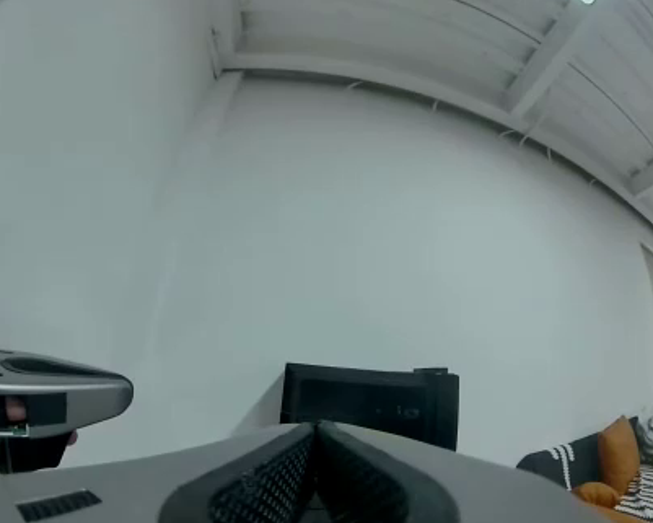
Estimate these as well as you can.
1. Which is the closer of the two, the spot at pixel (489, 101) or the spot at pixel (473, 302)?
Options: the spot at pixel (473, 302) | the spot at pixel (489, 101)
the spot at pixel (473, 302)
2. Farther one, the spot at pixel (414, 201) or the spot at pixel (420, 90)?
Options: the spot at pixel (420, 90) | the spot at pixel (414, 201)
the spot at pixel (420, 90)
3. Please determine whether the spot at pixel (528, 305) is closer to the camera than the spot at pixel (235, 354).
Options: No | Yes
No
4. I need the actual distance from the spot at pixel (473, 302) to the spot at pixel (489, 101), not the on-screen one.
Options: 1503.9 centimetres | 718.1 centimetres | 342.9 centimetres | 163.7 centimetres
163.7 centimetres
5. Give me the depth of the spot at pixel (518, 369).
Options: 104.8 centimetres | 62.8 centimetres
104.8 centimetres
